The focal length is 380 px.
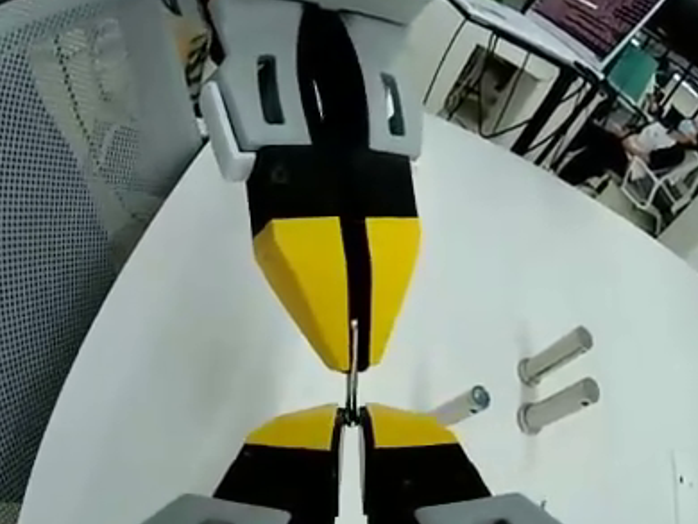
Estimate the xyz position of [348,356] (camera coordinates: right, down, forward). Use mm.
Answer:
(0, 28, 108)

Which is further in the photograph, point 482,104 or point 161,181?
point 482,104

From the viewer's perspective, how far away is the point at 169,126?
27.1 cm

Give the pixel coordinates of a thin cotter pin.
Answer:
[353, 369]

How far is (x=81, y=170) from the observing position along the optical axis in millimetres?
202

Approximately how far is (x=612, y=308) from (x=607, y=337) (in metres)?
0.058

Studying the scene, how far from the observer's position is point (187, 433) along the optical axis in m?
0.174

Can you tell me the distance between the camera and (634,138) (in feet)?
5.776

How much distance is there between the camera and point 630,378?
324 millimetres

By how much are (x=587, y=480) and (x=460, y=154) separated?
0.394 m

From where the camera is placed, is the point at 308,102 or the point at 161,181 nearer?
the point at 308,102

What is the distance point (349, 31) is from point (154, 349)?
7.54 inches

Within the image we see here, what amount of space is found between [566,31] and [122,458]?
82.4 centimetres

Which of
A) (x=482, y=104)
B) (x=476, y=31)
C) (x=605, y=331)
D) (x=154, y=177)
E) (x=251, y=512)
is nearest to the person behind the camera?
(x=251, y=512)

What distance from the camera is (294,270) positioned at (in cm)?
10.1

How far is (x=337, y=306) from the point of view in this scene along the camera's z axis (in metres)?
0.106

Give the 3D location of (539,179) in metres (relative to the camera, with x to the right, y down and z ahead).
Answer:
(0.286, -0.119, 0.507)

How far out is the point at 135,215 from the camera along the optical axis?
26.3 cm
